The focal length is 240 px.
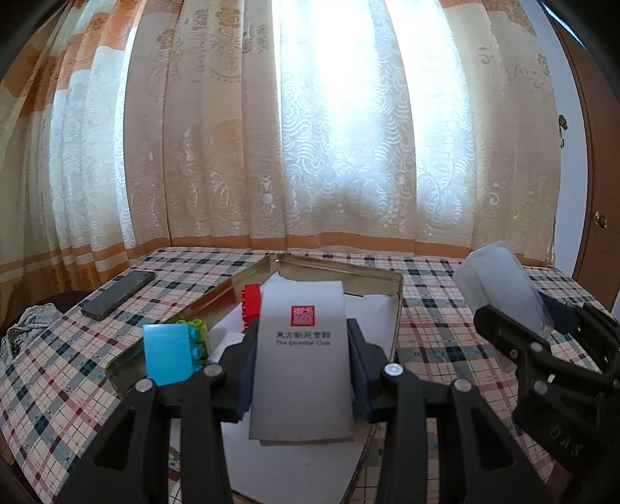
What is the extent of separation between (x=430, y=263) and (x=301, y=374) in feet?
1.458

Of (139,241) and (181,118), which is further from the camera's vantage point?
(139,241)

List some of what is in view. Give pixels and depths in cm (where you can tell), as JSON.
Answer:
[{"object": "dark phone", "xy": [116, 294], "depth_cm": 31.1}, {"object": "red brick", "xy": [252, 298], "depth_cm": 26.4}, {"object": "blue brick", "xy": [170, 356], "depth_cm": 14.3}, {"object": "gold metal tin", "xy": [391, 287], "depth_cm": 29.6}, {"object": "green brick", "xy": [193, 323]}, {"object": "white card box", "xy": [302, 380], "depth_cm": 8.7}]

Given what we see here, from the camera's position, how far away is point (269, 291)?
4.52 inches

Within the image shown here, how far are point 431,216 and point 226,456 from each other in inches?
20.21

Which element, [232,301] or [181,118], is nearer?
[232,301]

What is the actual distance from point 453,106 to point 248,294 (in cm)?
50.0

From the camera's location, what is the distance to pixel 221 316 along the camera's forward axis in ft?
0.887

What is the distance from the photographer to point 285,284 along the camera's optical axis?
11.7 centimetres

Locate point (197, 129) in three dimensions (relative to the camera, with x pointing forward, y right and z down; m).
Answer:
(0.420, -0.233, -0.297)

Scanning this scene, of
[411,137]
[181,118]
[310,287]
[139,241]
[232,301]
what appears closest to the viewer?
[310,287]

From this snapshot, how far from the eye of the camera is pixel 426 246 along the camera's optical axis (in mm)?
472

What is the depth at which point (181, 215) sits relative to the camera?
0.515m

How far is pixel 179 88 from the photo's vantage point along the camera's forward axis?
0.371 m

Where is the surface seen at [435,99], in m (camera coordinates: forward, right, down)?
(0.324, 0.259, -0.324)

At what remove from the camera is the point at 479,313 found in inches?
4.17

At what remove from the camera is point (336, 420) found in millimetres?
77

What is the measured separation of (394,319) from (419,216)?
28.6 centimetres
